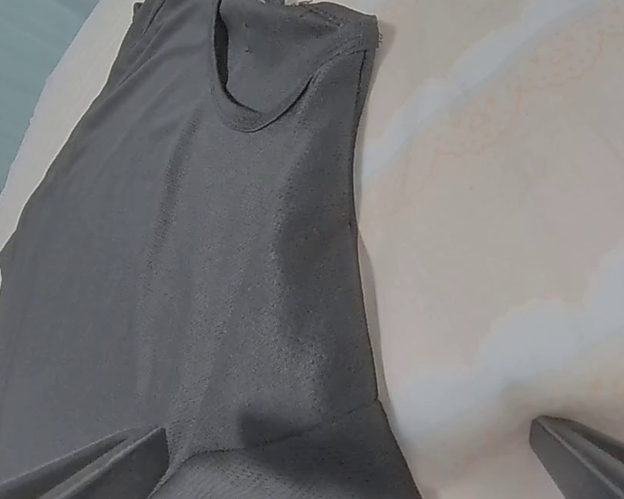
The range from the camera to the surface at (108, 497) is 0.069 m.
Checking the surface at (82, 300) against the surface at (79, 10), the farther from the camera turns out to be the surface at (79, 10).
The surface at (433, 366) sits 0.100 m from the camera.
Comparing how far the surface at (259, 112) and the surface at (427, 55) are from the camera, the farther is the surface at (259, 112).
